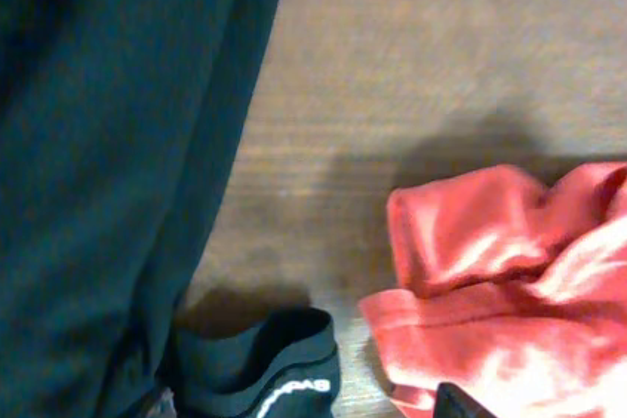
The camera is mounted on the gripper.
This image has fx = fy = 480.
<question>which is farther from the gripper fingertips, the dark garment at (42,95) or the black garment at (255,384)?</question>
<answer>the dark garment</answer>
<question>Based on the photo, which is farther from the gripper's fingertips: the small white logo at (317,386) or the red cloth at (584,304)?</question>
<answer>the red cloth</answer>
